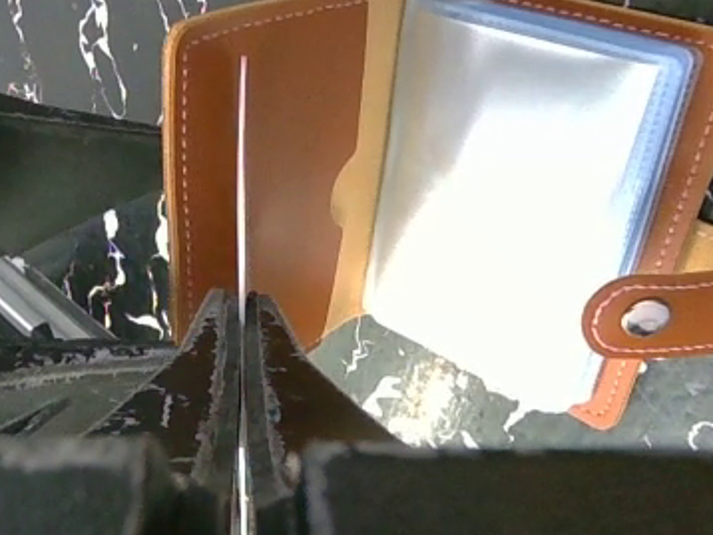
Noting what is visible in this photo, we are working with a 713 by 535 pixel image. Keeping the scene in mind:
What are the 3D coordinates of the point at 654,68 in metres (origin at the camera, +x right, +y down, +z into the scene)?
(0.058, -0.039, 0.158)

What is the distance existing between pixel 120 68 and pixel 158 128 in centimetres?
9.3

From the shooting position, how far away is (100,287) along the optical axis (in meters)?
0.35

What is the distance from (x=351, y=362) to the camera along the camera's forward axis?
0.27 metres

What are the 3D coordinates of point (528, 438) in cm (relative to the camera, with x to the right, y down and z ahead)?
(4.9, 5.0, 24.0)

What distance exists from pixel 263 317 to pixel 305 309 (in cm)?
7.8

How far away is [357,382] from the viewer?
273mm

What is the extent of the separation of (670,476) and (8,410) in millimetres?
125

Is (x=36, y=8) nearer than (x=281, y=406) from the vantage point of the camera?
No

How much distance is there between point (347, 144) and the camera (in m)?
0.19

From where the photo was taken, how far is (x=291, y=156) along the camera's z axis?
0.17 meters

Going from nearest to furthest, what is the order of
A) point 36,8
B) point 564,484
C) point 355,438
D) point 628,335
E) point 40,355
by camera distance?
point 564,484 → point 355,438 → point 40,355 → point 628,335 → point 36,8

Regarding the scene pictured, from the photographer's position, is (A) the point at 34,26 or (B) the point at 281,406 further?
(A) the point at 34,26

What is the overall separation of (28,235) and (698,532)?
20.8 cm

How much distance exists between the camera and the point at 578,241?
0.592 ft

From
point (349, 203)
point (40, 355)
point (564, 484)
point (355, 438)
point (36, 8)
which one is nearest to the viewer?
point (564, 484)

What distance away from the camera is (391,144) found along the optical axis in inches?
7.84

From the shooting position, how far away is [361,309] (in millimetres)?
229

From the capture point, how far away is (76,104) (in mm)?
304

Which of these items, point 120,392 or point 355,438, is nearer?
point 355,438

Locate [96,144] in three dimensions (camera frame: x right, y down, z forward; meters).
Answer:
(-0.068, -0.032, 0.195)

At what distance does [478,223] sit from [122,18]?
6.14 inches

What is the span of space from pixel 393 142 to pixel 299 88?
39 mm
